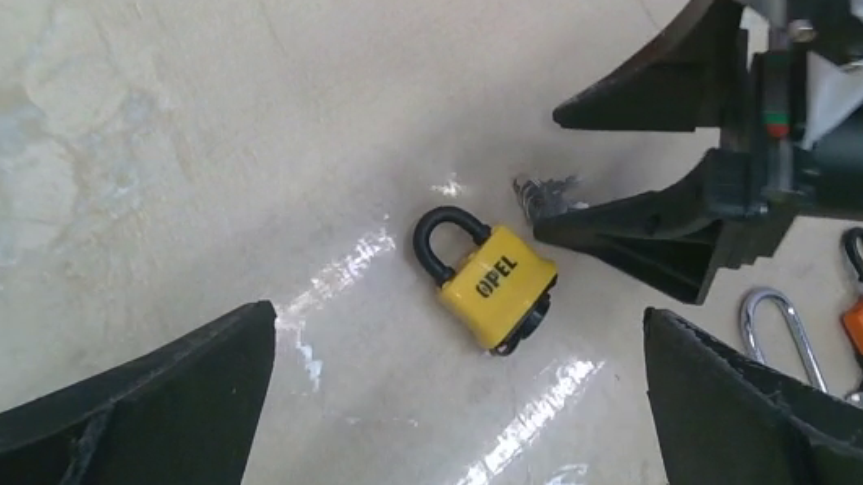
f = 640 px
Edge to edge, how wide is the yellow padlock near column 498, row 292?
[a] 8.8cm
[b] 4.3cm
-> b
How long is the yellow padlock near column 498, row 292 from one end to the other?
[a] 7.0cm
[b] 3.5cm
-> a
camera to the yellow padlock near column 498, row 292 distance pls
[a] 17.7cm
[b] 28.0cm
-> b
